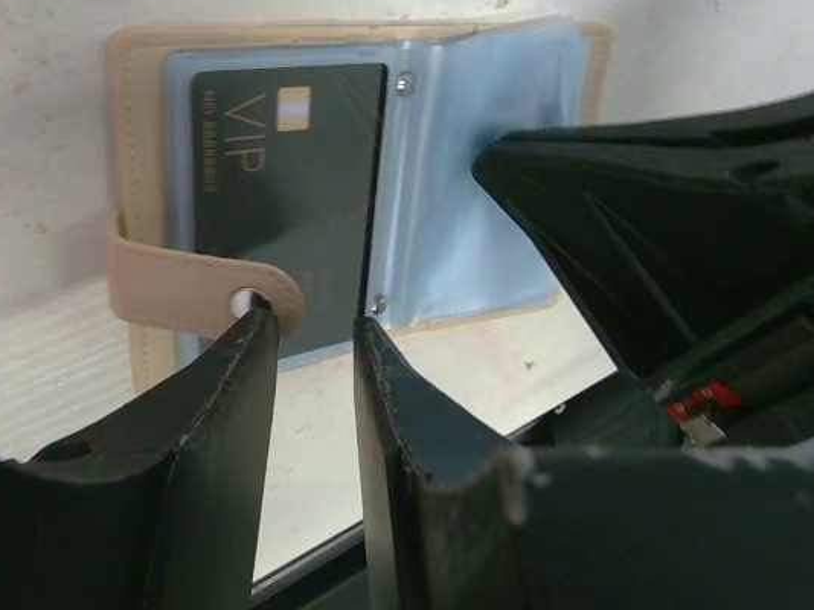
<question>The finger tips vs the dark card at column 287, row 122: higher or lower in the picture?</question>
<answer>In the picture, the finger tips appear lower than the dark card at column 287, row 122.</answer>
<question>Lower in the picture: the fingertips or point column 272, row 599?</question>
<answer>In the picture, point column 272, row 599 appears lower than the fingertips.</answer>
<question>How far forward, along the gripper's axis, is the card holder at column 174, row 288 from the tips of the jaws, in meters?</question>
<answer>0.010 m in the pointing direction.</answer>
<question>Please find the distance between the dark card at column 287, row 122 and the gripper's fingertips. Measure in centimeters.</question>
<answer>5.3 cm.</answer>
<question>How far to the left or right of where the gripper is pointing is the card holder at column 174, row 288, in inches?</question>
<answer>Probably 1.3 in to the left.</answer>
